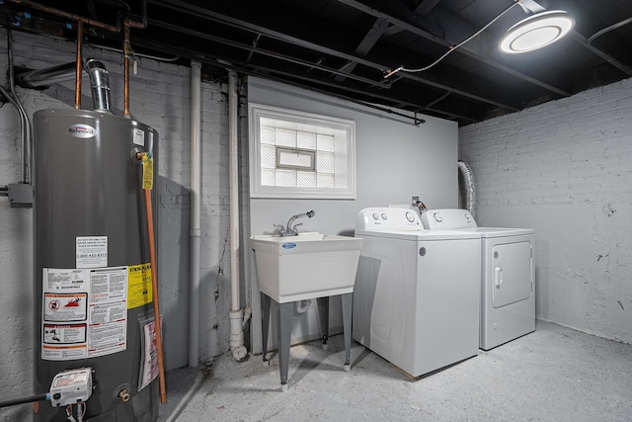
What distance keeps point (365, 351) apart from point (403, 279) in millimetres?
728

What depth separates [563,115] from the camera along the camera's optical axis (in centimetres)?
244

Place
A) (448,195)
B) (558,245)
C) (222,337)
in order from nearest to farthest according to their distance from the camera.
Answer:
(222,337), (558,245), (448,195)

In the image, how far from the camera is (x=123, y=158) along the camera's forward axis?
1.15m

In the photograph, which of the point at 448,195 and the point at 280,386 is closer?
the point at 280,386

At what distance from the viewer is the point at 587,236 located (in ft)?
7.55

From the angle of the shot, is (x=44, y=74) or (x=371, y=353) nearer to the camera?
(x=44, y=74)

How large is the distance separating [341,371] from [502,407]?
902 mm

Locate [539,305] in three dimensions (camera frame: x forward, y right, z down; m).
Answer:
(2.61, 2.20, 0.93)

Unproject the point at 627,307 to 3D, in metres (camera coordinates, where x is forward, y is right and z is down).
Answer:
(2.10, 2.46, 0.77)

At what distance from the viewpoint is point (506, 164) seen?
284 centimetres

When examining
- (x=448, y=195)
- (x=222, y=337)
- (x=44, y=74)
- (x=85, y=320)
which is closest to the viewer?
(x=85, y=320)

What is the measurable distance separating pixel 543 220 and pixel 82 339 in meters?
3.50

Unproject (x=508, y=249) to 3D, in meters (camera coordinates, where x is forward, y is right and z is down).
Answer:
(2.12, 1.53, 0.31)

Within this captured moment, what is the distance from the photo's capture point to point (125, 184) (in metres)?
1.16

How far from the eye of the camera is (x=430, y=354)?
66.8 inches

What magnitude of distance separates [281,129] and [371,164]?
2.96ft

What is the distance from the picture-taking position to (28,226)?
143cm

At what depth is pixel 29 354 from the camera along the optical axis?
144cm

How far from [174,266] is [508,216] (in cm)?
321

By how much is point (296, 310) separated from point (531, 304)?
2.04 meters

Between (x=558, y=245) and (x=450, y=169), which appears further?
(x=450, y=169)

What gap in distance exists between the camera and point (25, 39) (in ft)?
4.79
